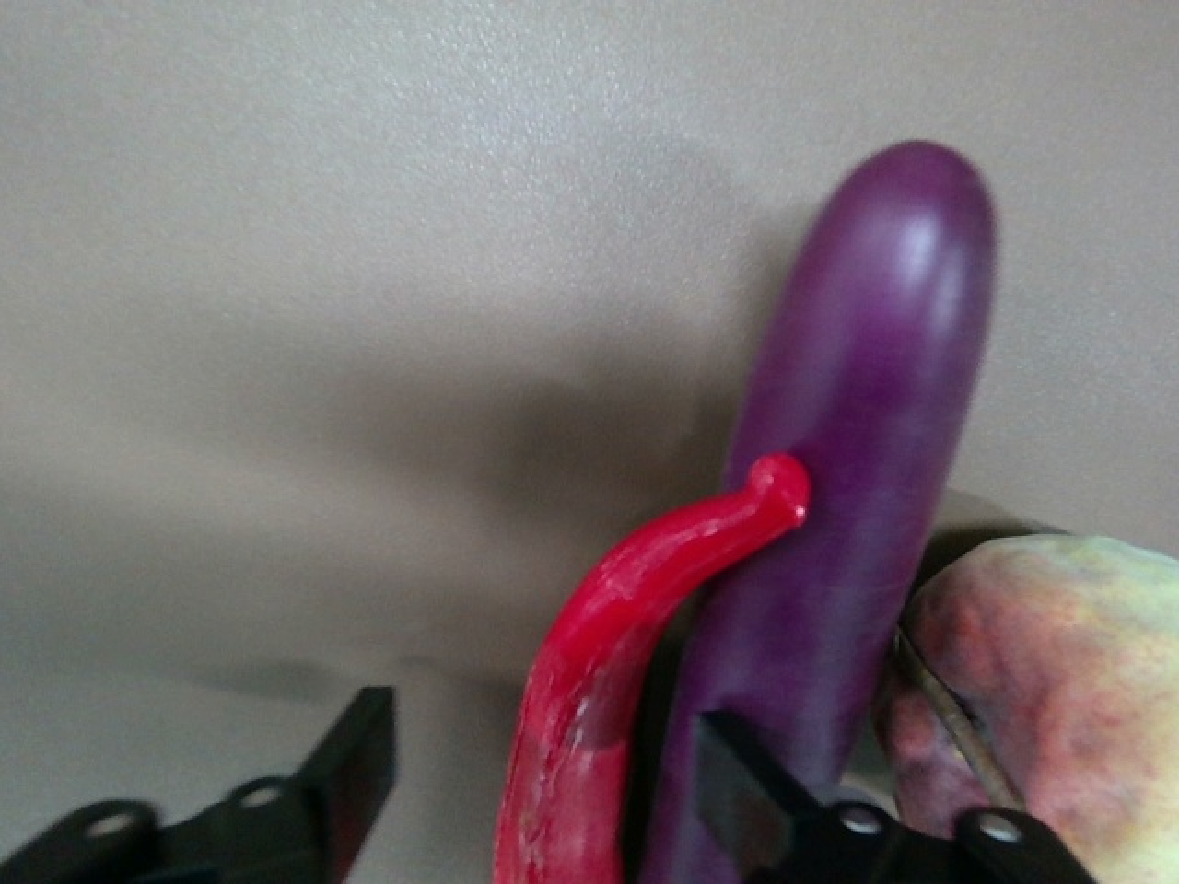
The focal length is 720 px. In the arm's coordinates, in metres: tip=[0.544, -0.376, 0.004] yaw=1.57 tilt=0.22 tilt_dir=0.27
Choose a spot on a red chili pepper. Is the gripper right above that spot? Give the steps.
Red chili pepper: pixel (608, 684)
Going straight down, the gripper lands at: (550, 719)
Gap right in the picture ≈ 0.012 m
Gap up in the picture ≈ 0.022 m
Picture right, in the arm's axes = (cos(yaw), sin(yaw)) = (cos(1.57), sin(1.57)) = (0.001, 1.000)
Picture up, in the arm's axes = (-sin(yaw), cos(yaw)) = (-1.000, 0.001)
Move = gap right · picture right + gap up · picture up = 0.012 · (0.001, 1.000) + 0.022 · (-1.000, 0.001) = (-0.022, 0.012) m
Goal = tip + move = (0.544, -0.376) + (-0.022, 0.012) = (0.522, -0.364) m
Length of the move = √((-0.022)² + 0.012²) = 0.025 m
Lined up (within 0.02 m)? 0.025 ≥ 0.02, so no
